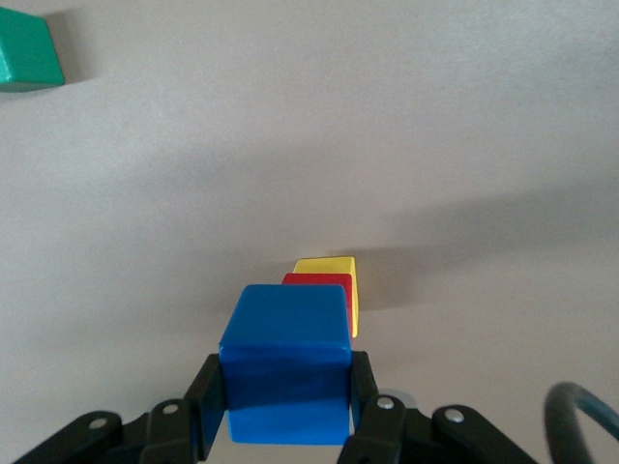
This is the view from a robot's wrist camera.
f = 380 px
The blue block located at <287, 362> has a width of 4.9 centimetres.
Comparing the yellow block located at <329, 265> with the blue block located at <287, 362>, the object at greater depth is the yellow block.
